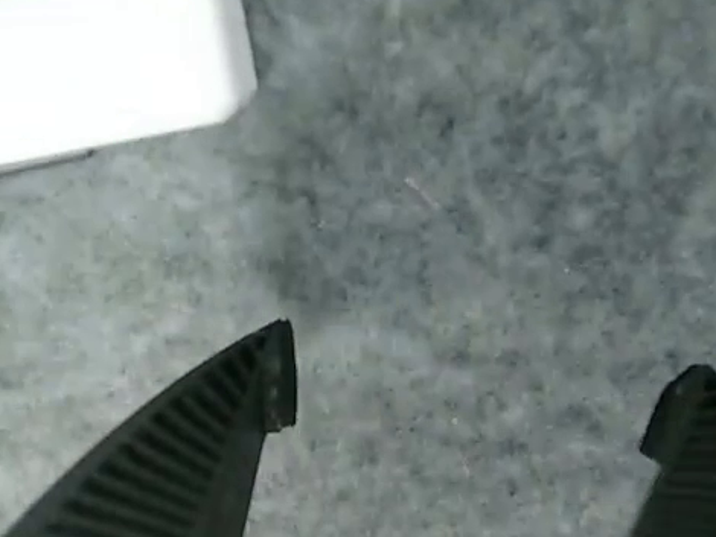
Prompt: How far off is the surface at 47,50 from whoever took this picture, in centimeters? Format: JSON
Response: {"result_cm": 9.0}

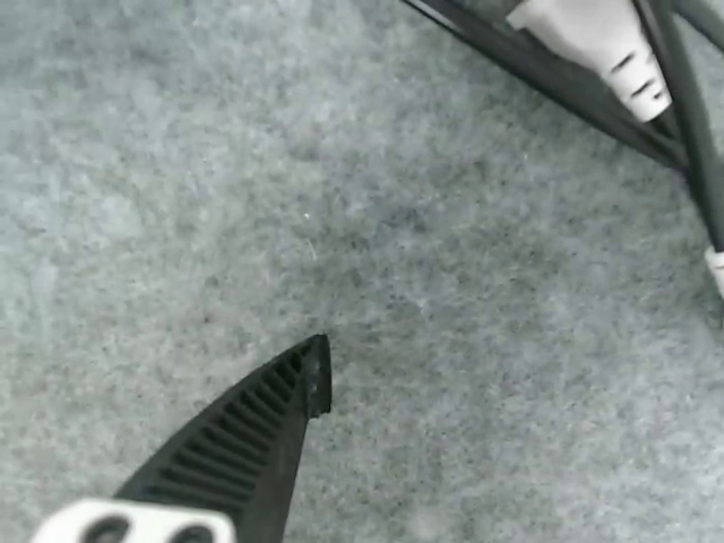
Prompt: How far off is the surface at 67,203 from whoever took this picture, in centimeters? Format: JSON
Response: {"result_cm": 11.5}

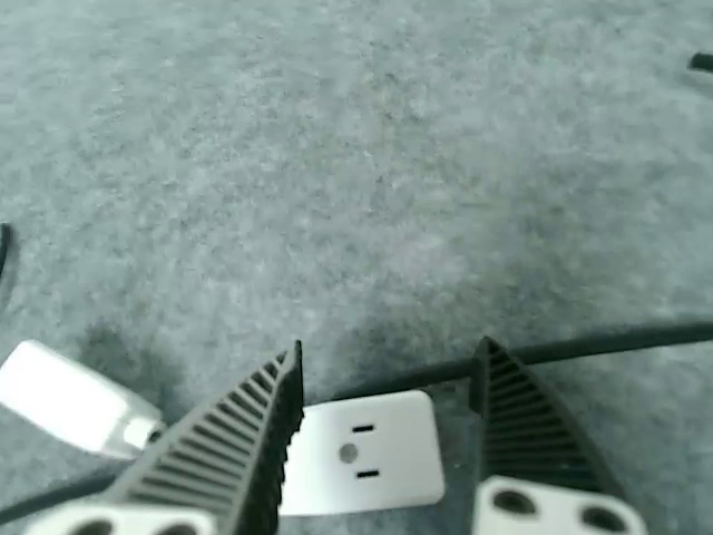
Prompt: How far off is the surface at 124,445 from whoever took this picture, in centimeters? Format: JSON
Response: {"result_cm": 16.1}

